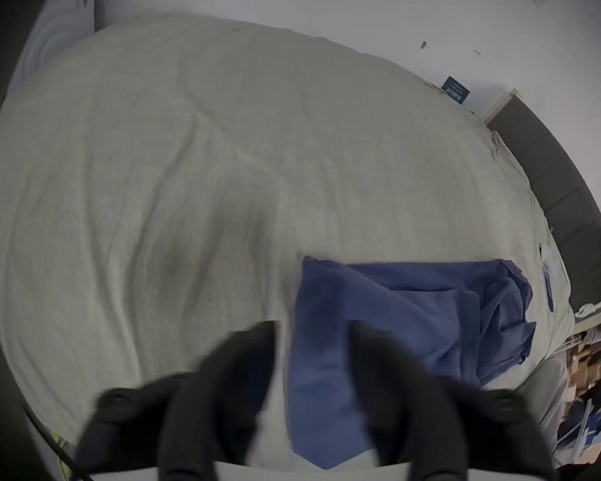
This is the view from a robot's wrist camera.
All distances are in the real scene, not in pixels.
Query: The point at column 307, row 363 from the point at column 360, row 230, distance?
Result: 14.3 cm
Query: Distance of the point at column 360, row 230 from the lens?
Result: 22.6 cm
Query: Where along the depth axis is the point at column 127, row 171, counting from the camera?
Result: 17.1 cm
Query: Using depth, how far is the point at column 175, row 341 from the point at column 224, row 155?
Result: 18.4 cm
Query: Which one is farther, camera-wise: the point at column 298, row 201 or the point at column 175, row 341?
Result: The point at column 298, row 201
